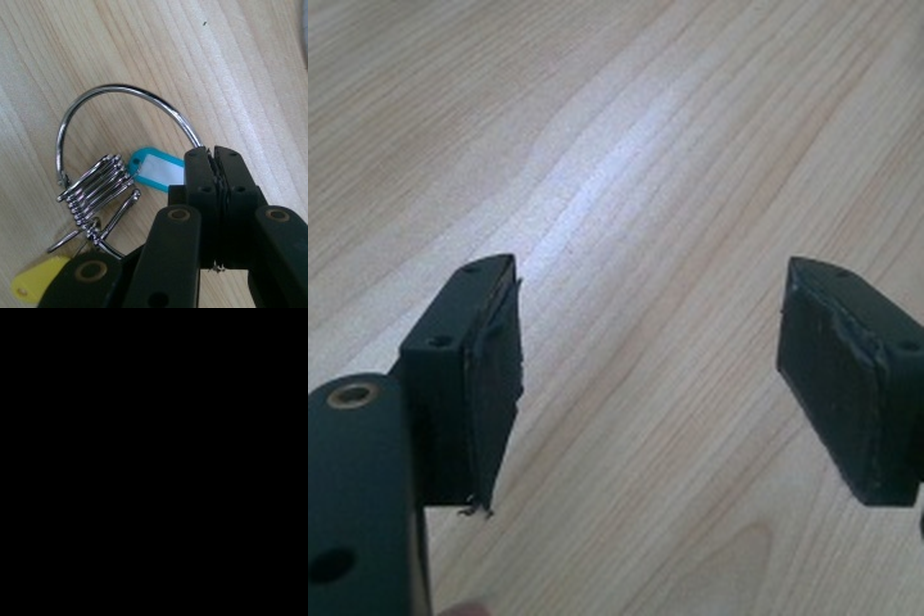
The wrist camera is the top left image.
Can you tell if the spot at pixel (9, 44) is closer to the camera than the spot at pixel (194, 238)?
no

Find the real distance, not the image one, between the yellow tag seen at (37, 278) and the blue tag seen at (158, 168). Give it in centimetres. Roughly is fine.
10cm

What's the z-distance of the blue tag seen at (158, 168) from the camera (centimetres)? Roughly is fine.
17cm

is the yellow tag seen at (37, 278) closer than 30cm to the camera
yes

